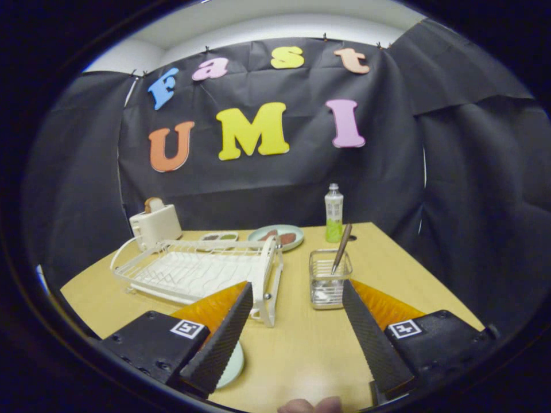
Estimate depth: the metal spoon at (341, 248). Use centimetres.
32.0
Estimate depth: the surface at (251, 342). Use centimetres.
20.9
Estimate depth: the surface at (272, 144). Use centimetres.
85.1
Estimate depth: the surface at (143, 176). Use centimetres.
89.9
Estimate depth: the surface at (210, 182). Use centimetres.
90.1
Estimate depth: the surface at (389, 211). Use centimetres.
83.1
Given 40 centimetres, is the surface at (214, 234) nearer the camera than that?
no
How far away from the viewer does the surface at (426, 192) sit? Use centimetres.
72.7
